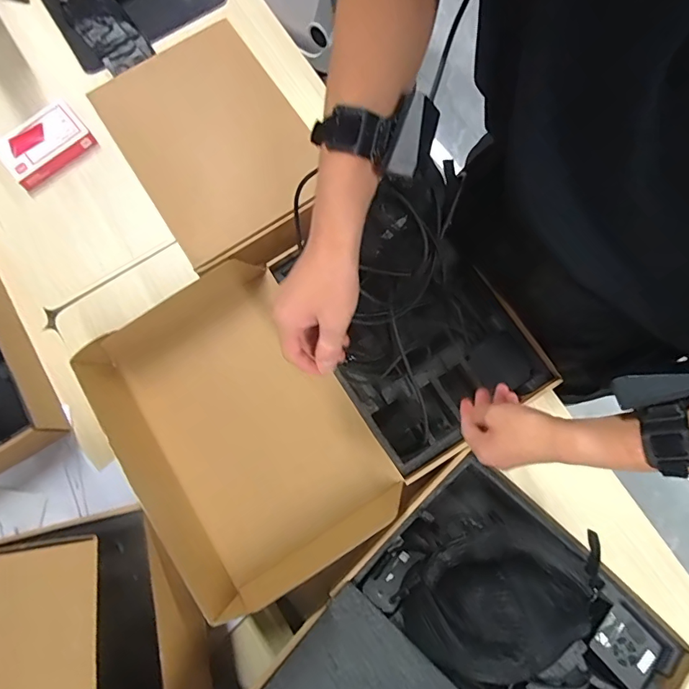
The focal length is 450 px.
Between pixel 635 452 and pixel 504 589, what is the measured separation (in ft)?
0.795

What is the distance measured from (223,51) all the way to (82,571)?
758 mm

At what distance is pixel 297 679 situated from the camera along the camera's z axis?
1.647 ft

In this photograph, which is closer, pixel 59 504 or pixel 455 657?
pixel 455 657

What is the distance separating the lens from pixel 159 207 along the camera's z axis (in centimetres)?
82.8

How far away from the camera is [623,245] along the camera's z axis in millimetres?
346

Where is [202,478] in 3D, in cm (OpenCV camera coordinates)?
(-17.5, 16.5, 55.5)

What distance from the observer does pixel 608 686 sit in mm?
546

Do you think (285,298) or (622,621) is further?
(622,621)

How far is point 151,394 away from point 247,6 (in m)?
0.750

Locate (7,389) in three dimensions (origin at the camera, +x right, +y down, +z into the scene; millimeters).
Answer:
(-469, 63, 629)

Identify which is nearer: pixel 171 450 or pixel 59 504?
pixel 171 450

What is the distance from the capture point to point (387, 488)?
0.594 m

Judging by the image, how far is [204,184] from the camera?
2.787 feet

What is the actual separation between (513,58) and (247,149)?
64.0 cm

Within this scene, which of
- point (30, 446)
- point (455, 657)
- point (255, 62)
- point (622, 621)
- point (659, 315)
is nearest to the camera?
point (659, 315)

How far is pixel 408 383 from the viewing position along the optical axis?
62.9cm

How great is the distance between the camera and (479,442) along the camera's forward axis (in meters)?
0.509

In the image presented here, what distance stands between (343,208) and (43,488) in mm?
621

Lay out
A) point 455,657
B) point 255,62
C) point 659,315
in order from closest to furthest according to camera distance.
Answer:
1. point 659,315
2. point 455,657
3. point 255,62

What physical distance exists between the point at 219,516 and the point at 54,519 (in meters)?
0.289

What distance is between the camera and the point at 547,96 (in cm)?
31.9

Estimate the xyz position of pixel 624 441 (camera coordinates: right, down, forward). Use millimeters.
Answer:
(252, 87, 407)
